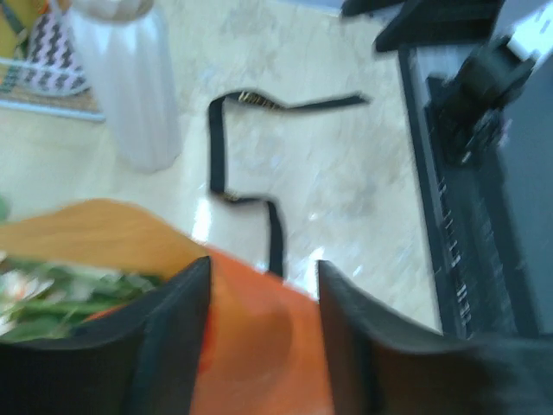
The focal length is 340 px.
Prompt: Looking at this photo, what's the depth of the surface at <240, 238>? Give it in cm. Digits only.
Response: 43.2

Prompt: Looking at this photo, what's the depth of the surface at <281, 270>? Give it in cm. Digits only.
Response: 42.4

Prompt: Looking at this photo, what's the depth of the surface at <400, 259>? Give it in cm. Digits only.
Response: 46.4

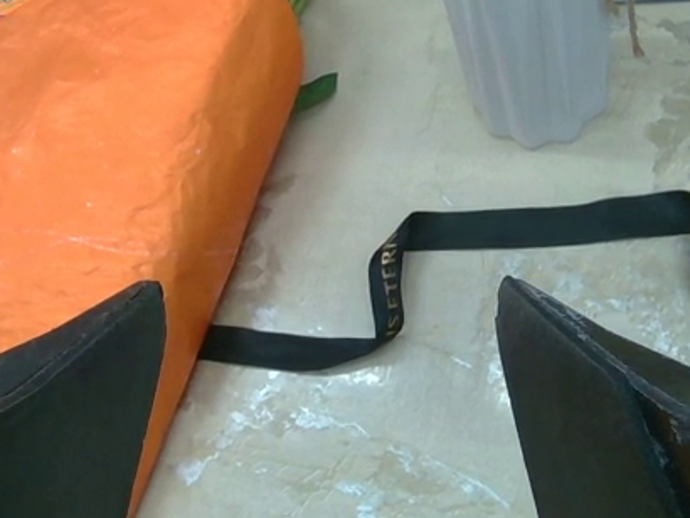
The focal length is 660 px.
Prompt: Looking at this photo, what's the depth of the surface at <231, 505>? Give it in cm. Digits only.
Response: 38.8

Prompt: Looking at this photo, what's the depth of the surface at <497, 143>? Give it in cm. Digits only.
Response: 40.9

Prompt: Looking at this photo, what's the depth of the surface at <546, 187>? Give it in cm. Digits only.
Response: 39.0

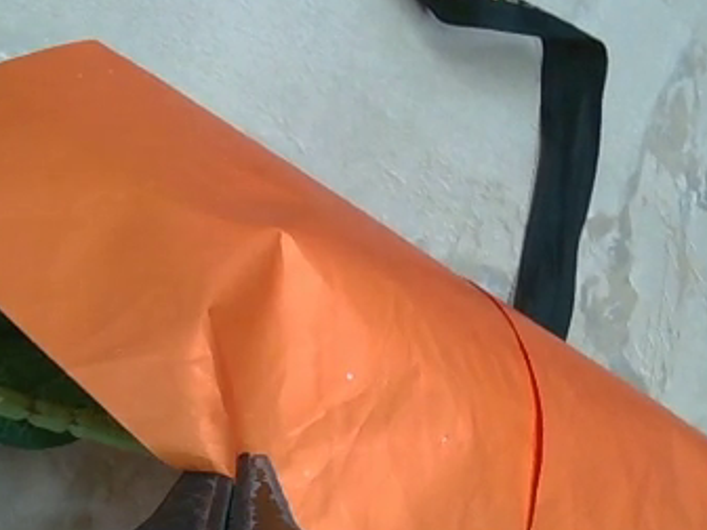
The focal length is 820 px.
Prompt: Looking at this photo, what's the depth of the surface at <154, 83>? Give it in cm. Digits only.
Response: 18.6

Prompt: Looking at this photo, what's the depth of the surface at <192, 312>? Give it in cm. Digits only.
Response: 13.3

Prompt: Looking at this photo, what's the depth of the surface at <407, 436>? Give it in cm. Digits only.
Response: 15.2

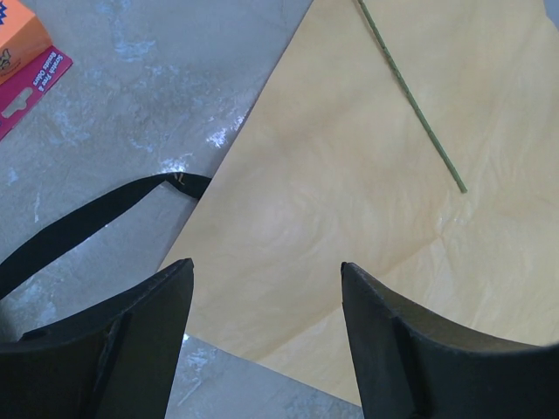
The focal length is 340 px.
Prompt: Looking at this photo, what's the depth of the surface at <52, 341>? Give it in cm. Digits only.
Response: 6.6

Prompt: Looking at this photo, what's the depth of the surface at <347, 19>? Give it in cm. Digits only.
Response: 35.2

Prompt: Looking at this photo, what's the depth of the surface at <267, 299>? Give it in cm. Digits only.
Response: 31.4

